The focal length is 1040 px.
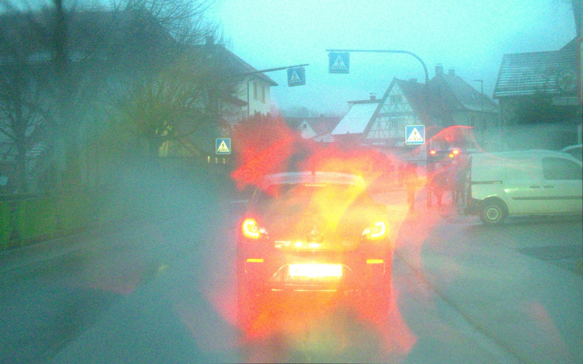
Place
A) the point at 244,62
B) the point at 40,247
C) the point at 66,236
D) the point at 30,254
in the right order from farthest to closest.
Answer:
the point at 244,62
the point at 66,236
the point at 40,247
the point at 30,254

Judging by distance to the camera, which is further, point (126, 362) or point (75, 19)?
point (75, 19)

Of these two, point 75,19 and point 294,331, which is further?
point 75,19

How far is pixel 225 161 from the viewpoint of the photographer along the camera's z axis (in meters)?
50.6

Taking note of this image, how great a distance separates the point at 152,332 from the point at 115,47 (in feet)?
56.3

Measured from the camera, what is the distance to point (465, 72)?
40.6 metres

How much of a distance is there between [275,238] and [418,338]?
1.68m

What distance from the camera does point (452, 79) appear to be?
40.8 metres

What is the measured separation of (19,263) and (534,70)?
2164 inches

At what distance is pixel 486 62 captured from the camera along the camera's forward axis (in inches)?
1591

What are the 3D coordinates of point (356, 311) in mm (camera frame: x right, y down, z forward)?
(641, 1270, 10006)

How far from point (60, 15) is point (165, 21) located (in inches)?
104

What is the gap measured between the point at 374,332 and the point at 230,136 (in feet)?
135

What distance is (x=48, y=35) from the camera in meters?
25.5

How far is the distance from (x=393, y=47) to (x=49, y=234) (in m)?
23.5

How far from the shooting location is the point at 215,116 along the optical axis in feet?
166

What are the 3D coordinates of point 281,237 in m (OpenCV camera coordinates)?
(-0.08, 0.57, 10.14)

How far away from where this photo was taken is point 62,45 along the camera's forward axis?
26.3m

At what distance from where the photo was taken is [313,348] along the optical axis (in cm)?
978

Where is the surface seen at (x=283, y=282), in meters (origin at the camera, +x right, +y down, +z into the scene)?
(-0.06, 1.00, 10.04)

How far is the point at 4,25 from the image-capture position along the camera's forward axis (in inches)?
927

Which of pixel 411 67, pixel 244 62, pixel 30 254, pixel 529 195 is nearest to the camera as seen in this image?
pixel 30 254

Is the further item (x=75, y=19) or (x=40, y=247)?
(x=75, y=19)
